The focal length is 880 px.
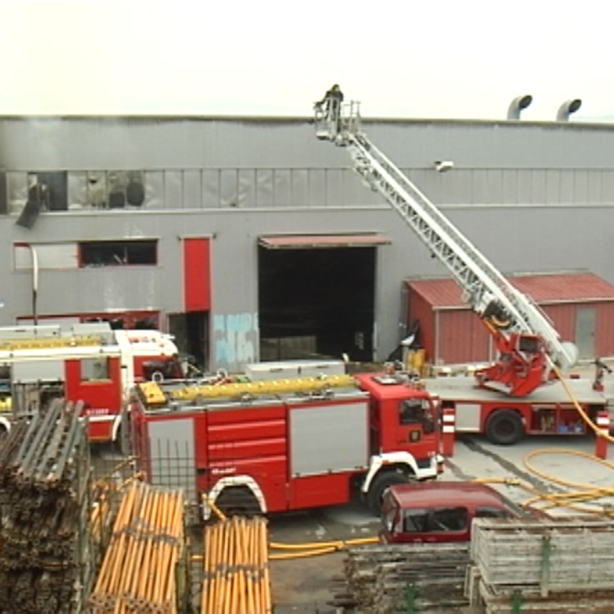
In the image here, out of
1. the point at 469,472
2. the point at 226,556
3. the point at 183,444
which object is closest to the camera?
the point at 226,556

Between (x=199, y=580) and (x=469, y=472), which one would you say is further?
(x=469, y=472)

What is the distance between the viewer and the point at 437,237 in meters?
19.9

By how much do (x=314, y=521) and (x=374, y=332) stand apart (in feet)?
41.5

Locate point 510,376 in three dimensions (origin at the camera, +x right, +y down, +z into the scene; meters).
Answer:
(4.28, 1.46, 18.52)

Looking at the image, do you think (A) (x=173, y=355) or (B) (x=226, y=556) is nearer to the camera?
(B) (x=226, y=556)

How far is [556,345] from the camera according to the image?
60.0 ft

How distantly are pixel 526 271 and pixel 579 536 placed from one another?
1918cm

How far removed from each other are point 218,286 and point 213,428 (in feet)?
38.8

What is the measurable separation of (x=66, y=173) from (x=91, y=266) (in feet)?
8.44

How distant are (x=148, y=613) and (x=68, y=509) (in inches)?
51.3

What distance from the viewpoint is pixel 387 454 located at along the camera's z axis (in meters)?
14.2

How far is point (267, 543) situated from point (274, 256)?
1743 cm

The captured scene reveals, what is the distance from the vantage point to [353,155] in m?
21.8

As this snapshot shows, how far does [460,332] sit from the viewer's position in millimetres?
24953

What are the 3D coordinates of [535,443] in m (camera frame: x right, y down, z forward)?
(4.88, 2.92, 18.78)

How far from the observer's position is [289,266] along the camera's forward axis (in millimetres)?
28656

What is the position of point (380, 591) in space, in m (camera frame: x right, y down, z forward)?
(0.82, 3.19, 9.81)

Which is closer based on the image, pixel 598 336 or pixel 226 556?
pixel 226 556

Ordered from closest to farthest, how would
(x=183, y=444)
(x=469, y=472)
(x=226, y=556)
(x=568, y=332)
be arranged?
(x=226, y=556) < (x=183, y=444) < (x=469, y=472) < (x=568, y=332)

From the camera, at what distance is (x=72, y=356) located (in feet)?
56.6

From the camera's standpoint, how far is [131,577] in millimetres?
8711

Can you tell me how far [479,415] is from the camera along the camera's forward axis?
18.5 meters
